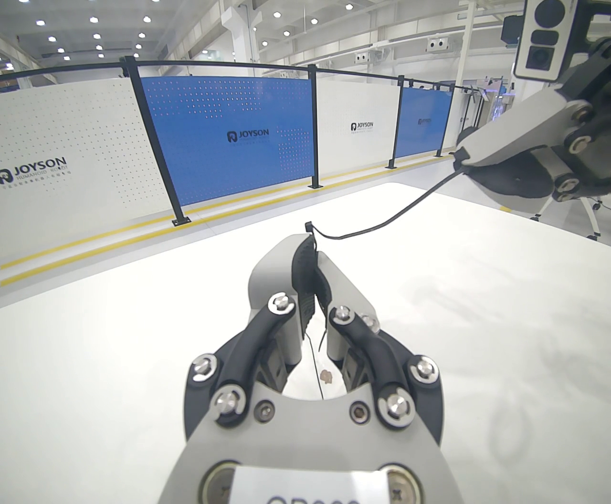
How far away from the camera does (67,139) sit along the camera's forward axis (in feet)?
4.300

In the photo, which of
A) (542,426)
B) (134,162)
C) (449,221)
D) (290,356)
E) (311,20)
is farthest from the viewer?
(311,20)

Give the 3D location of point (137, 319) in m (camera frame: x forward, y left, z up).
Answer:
(0.280, 0.219, -0.085)

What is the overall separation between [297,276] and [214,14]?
565.2 centimetres

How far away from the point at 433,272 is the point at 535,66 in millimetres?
254

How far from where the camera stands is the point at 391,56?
4.451 m

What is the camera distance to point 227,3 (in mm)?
3384

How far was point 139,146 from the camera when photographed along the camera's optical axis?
5.124ft

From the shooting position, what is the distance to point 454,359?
0.218 meters

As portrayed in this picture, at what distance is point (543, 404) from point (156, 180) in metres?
2.199

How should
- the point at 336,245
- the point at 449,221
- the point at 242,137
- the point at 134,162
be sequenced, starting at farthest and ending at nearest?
the point at 242,137 → the point at 134,162 → the point at 449,221 → the point at 336,245

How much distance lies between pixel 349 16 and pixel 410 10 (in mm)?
1154

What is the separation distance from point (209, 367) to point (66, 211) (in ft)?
7.353

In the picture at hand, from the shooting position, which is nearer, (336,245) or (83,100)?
(336,245)

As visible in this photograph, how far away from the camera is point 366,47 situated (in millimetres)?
4459

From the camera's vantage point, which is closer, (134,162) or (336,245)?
(336,245)

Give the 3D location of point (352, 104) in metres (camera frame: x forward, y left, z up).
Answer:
(2.509, -0.465, 1.646)

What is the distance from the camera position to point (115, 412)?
0.183 metres

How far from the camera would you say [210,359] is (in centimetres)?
7.6

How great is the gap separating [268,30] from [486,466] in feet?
20.390

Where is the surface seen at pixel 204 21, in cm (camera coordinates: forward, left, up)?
(381.8, 193.0, 416.2)

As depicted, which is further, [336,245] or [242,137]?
[242,137]

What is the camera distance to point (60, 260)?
154.2cm
